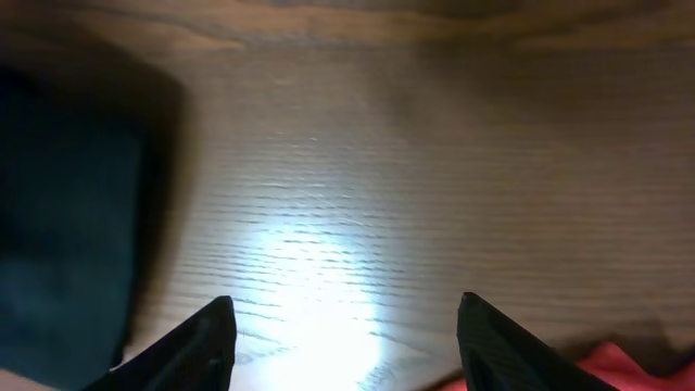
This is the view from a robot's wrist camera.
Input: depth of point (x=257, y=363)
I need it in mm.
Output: Estimated at 230mm.
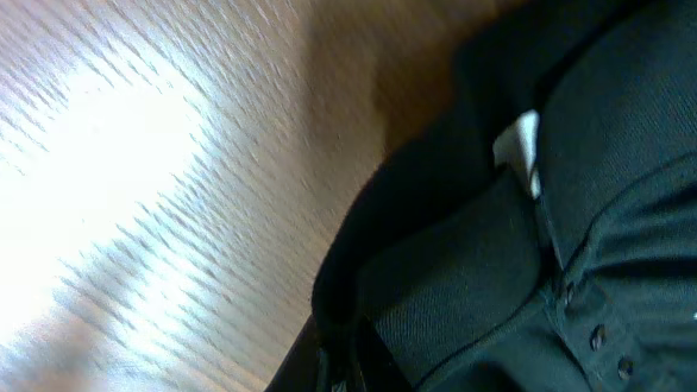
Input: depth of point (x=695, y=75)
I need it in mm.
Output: Estimated at 140mm.
